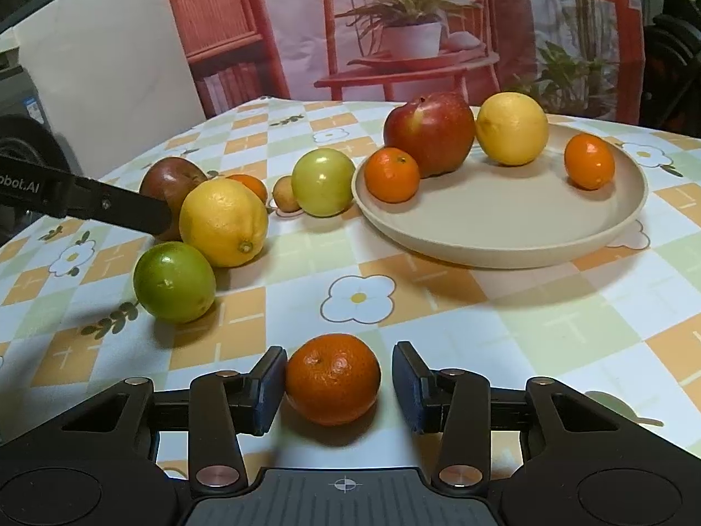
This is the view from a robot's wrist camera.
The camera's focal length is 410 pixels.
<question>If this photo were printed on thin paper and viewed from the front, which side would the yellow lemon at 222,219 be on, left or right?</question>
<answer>Left</answer>
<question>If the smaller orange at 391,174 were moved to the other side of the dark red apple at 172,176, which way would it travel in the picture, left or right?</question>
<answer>Left</answer>
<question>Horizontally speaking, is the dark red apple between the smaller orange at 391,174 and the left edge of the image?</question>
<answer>Yes</answer>
